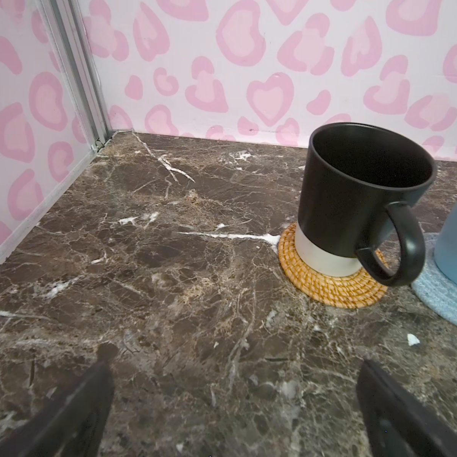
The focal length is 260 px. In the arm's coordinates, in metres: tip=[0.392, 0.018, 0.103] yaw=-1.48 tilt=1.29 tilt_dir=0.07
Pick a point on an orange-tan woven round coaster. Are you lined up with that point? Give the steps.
Orange-tan woven round coaster: pixel (355, 291)
Going straight down, the gripper lands at: (224, 435)
Gap right in the image ~ 0.115 m
Gap up in the image ~ 0.096 m
Image right, in the arm's axes = (cos(yaw), sin(yaw)) = (cos(-1.48), sin(-1.48)) = (0.091, -0.996)
Image up, in the arm's axes = (-sin(yaw), cos(yaw)) = (0.996, 0.091)
Move = gap right * image right + gap up * image up = 0.115 * (0.091, -0.996) + 0.096 * (0.996, 0.091) = (0.106, -0.106) m
Goal = tip + move = (0.392, 0.018) + (0.106, -0.106) = (0.498, -0.088) m
Distance to move = sqrt(0.106**2 + (-0.106)**2) = 0.150 m
Lined up (within 0.02 m)? 0.150 >= 0.02, so no
